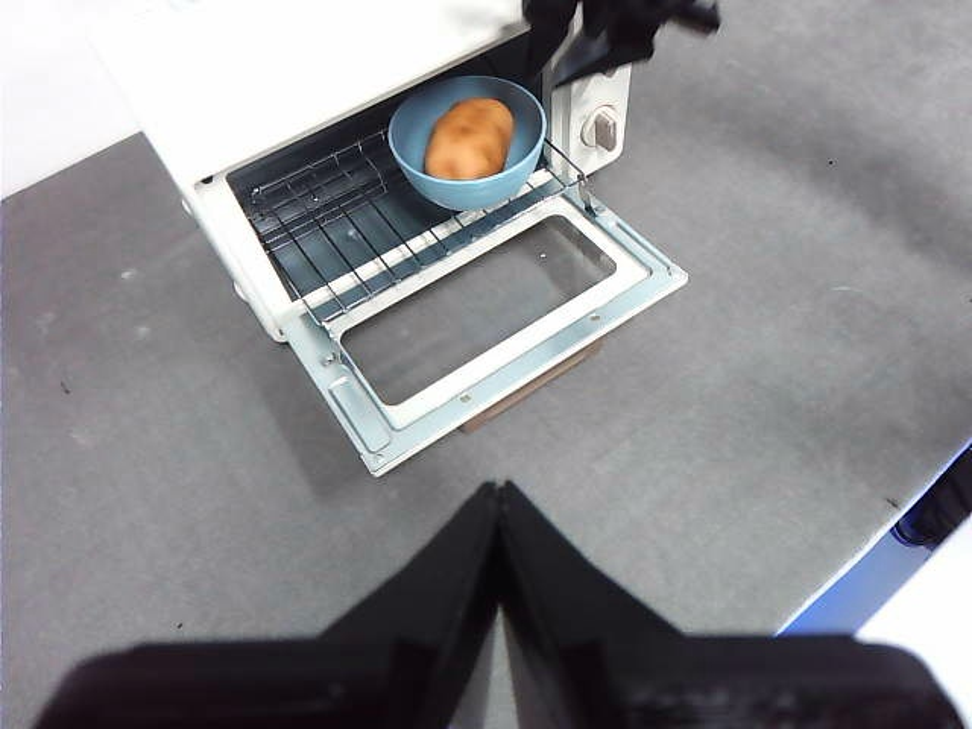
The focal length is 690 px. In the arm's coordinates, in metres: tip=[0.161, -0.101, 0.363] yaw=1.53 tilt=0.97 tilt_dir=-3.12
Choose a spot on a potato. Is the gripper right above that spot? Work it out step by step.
Potato: pixel (467, 137)
Going straight down, the gripper lands: below the image
Offset right in the image ≈ -0.041 m
Offset up in the image ≈ 0.394 m
Image right, in the arm's axes = (cos(yaw), sin(yaw)) = (cos(1.53), sin(1.53)) = (0.041, 0.999)
Image up, in the arm's axes = (-sin(yaw), cos(yaw)) = (-0.999, 0.041)
Move = offset right × image right + offset up × image up = -0.041 × (0.041, 0.999) + 0.394 × (-0.999, 0.041) = (-0.395, -0.025) m
New position = tip + move = (0.161, -0.101) + (-0.395, -0.025) = (-0.234, -0.126) m
Distance to move = √((-0.395)² + (-0.025)²) = 0.396 m
Lined up (within 0.02 m)? 0.396 ≥ 0.02, so no
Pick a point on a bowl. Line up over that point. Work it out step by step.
Bowl: pixel (451, 187)
Going straight down, the gripper lands: below the image
Offset right in the image ≈ -0.053 m
Offset up in the image ≈ 0.353 m
Image right, in the arm's axes = (cos(yaw), sin(yaw)) = (cos(1.53), sin(1.53)) = (0.041, 0.999)
Image up, in the arm's axes = (-sin(yaw), cos(yaw)) = (-0.999, 0.041)
Move = offset right × image right + offset up × image up = -0.053 × (0.041, 0.999) + 0.353 × (-0.999, 0.041) = (-0.355, -0.038) m
New position = tip + move = (0.161, -0.101) + (-0.355, -0.038) = (-0.194, -0.139) m
Distance to move = √((-0.355)² + (-0.038)²) = 0.357 m
Lined up already (within 0.02 m)? 0.357 ≥ 0.02, so no
